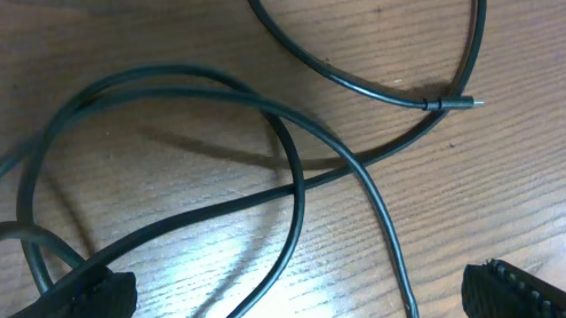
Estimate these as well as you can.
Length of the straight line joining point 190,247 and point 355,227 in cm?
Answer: 7.8 cm.
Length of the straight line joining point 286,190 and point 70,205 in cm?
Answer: 8.6 cm.
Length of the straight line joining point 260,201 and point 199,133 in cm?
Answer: 4.0 cm.
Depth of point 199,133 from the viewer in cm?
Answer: 15.8 cm.
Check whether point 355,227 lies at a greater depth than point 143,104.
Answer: Yep.
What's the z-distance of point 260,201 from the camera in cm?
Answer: 16.5 cm.
